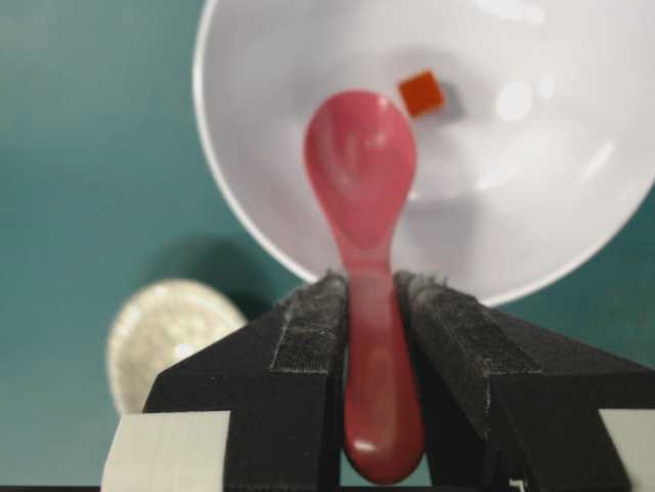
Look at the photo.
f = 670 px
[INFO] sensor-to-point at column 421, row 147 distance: 0.271 meters
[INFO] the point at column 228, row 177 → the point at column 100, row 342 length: 0.127 meters
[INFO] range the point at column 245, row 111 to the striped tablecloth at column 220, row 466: Can't see any striped tablecloth
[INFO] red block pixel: column 420, row 91
